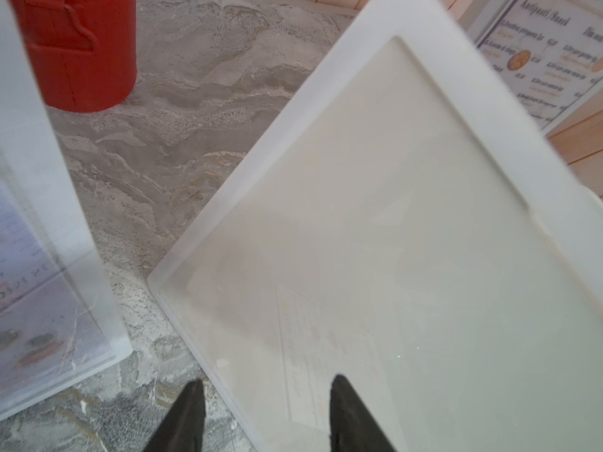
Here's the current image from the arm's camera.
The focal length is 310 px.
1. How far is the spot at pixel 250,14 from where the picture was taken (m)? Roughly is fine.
0.34 metres
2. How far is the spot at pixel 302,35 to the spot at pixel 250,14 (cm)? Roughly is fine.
7 centimetres
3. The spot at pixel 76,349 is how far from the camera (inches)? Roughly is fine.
6 inches
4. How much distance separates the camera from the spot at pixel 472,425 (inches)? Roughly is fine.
5 inches
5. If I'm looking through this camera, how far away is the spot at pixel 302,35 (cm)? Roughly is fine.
37 centimetres
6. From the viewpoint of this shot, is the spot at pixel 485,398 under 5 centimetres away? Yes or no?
No
